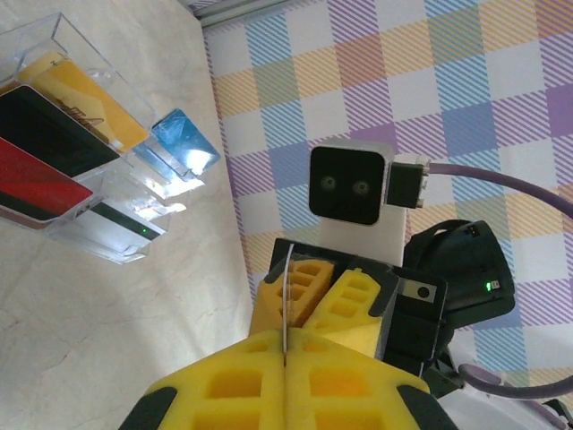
Between the surface at (x=258, y=81) and the surface at (x=206, y=339), the distance is 52.6 centimetres.
When the surface at (x=391, y=116) and the surface at (x=206, y=339) are compared by camera distance, the farther is the surface at (x=391, y=116).
The estimated distance from the surface at (x=553, y=339) to the surface at (x=242, y=141) is 73.8 centimetres.
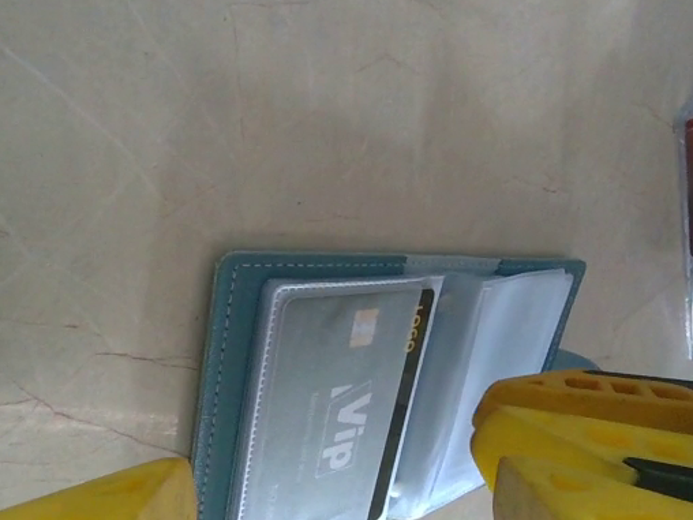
Between the surface at (x=544, y=58) and the surface at (x=283, y=452), the distance is 14.4 centimetres.
When the surface at (x=419, y=351) and the surface at (x=629, y=512) are compared by camera distance, the farther is the surface at (x=419, y=351).
The estimated distance from the surface at (x=629, y=512) to the surface at (x=419, y=351) is 9.9 centimetres.
